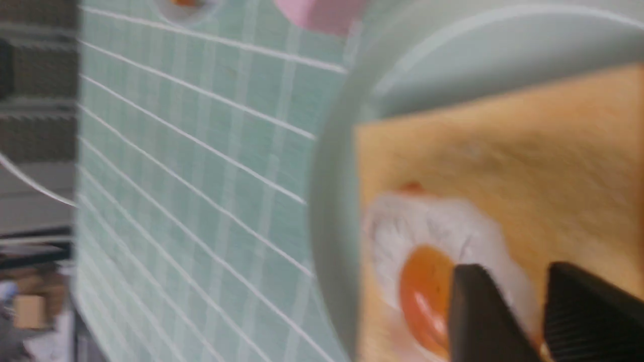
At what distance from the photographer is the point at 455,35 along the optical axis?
182 millimetres

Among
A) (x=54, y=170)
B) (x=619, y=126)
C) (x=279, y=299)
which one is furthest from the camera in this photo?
(x=54, y=170)

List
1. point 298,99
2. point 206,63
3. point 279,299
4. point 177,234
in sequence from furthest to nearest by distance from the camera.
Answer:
point 177,234
point 206,63
point 279,299
point 298,99

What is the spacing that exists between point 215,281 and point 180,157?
0.11 m

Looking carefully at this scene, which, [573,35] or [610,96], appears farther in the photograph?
[573,35]

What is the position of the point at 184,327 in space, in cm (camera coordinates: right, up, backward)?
(-13.3, -12.6, -41.6)

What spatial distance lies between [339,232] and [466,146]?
0.306 feet

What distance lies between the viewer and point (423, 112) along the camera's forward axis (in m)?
0.20

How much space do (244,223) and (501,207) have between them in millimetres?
208

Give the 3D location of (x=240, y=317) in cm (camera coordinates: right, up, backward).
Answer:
(-6.8, -9.5, -34.0)

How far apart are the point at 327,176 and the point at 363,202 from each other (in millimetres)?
38

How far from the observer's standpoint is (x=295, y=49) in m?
0.27

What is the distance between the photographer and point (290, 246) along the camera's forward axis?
287mm

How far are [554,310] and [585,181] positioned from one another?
1.97 inches

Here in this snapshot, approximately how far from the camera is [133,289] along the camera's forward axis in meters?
0.51

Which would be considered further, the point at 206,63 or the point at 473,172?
the point at 206,63

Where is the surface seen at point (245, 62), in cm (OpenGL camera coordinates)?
(-5.8, 8.6, -30.9)

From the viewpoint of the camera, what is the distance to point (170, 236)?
0.42m

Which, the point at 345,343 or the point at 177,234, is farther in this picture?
the point at 177,234

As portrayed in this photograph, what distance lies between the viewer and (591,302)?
0.298 ft

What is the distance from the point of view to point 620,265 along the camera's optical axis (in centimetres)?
13.3

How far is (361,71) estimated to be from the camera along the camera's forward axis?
8.24 inches

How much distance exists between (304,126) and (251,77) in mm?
65
